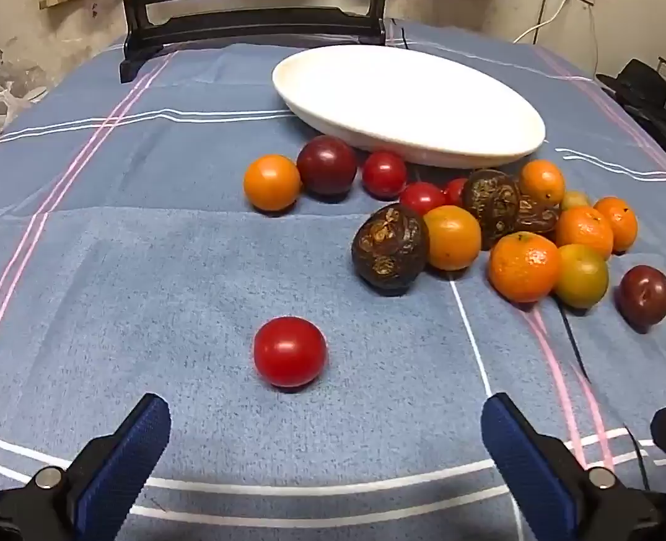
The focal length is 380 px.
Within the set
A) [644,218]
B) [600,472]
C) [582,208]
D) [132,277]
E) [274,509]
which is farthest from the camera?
[644,218]

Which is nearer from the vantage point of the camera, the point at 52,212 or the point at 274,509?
the point at 274,509

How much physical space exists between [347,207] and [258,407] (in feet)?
0.47

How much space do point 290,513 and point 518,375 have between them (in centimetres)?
12.5

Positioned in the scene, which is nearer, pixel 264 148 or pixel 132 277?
pixel 132 277

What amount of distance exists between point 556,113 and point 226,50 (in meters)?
0.46

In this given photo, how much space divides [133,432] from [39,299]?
0.537 feet

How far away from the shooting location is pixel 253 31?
45.1 centimetres

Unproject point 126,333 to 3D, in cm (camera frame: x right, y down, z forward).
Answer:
(-10.5, 3.1, 17.3)

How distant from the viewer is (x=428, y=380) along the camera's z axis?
6.60 inches

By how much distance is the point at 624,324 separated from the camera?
0.642ft

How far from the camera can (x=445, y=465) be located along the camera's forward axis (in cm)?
14.0

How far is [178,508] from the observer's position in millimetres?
121

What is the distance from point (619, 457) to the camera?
0.408 feet

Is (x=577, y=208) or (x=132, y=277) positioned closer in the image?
(x=132, y=277)

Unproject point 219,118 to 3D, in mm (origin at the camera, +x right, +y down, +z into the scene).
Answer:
(-103, -140, 319)

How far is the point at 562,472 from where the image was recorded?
0.06 meters

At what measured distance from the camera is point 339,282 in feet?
0.67

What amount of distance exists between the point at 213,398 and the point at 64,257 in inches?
5.69

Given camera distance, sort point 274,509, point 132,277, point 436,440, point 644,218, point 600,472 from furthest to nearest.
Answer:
point 644,218 > point 132,277 > point 436,440 > point 274,509 > point 600,472

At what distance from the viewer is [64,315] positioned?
0.572 ft

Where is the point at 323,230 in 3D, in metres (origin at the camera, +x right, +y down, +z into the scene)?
(-0.006, -0.024, 0.230)
